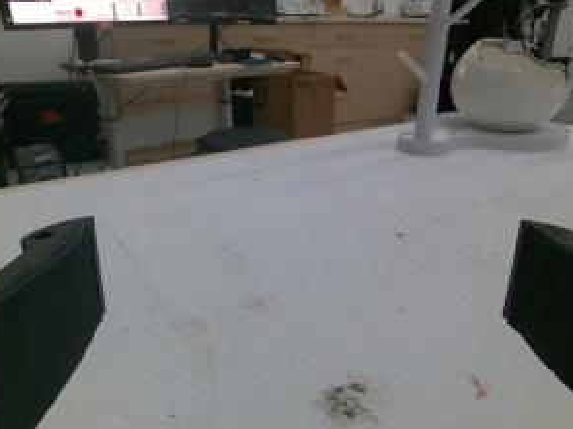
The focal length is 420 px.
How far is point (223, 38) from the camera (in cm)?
239.7
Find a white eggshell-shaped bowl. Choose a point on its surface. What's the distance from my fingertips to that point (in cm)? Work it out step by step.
Where the fingertips would meet: pixel (297, 240), depth ≈ 11.4 cm
White eggshell-shaped bowl: pixel (509, 88), depth ≈ 49.0 cm
Ahead = object depth − fingertip depth = 49.0 − 11.4 = 37.6 cm
Right of the fingertips ≈ 28.0 cm
Down from the fingertips ≈ -15.2 cm
Distance = √(ahead² + right² + down²) = √(37.6² + 28.0² + (-15.2)²) = 49.3 cm
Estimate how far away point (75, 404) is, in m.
0.167
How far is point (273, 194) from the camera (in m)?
0.375
